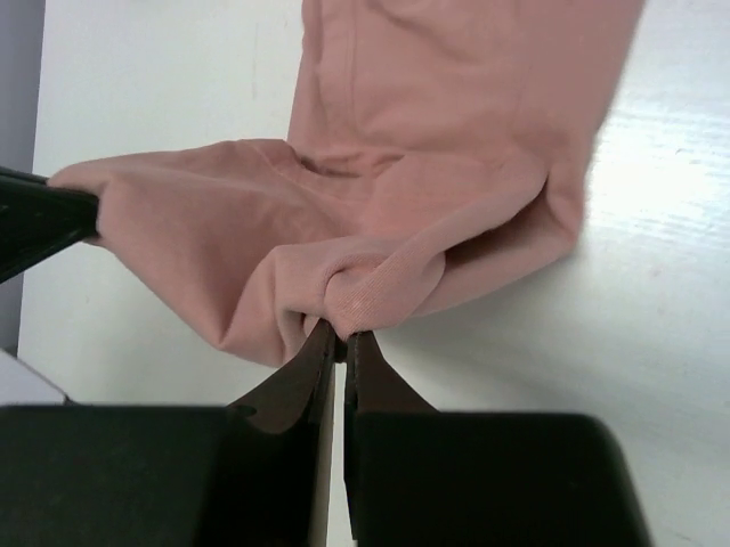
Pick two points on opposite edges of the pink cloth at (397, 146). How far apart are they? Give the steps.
True size ≈ 28.9 cm
Edge pixels: (102, 247), (621, 71)
Size in the image = √((621 − 102)² + (247 − 71)²) = 548 px
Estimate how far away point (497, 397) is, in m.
0.295
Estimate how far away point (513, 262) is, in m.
0.253
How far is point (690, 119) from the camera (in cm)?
23.9
